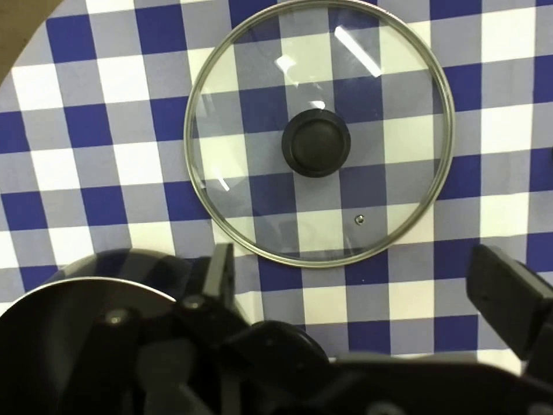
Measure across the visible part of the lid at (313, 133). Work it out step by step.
True span ~ 24.8 cm
Edge pixels: (184, 133), (453, 133)
Span in the image = 453 - 184 = 269 px
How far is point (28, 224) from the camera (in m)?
0.451
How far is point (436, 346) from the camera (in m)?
0.445
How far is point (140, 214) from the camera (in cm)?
43.8
